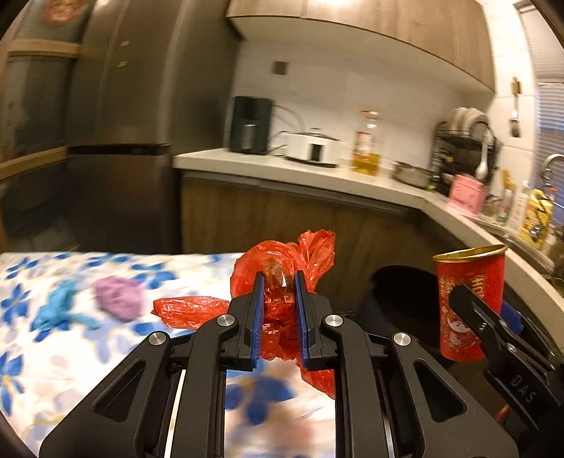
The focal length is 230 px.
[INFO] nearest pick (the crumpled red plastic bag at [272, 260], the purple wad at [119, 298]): the crumpled red plastic bag
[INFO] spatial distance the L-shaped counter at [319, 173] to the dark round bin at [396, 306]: 51 cm
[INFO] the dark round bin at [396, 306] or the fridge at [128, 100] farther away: the fridge
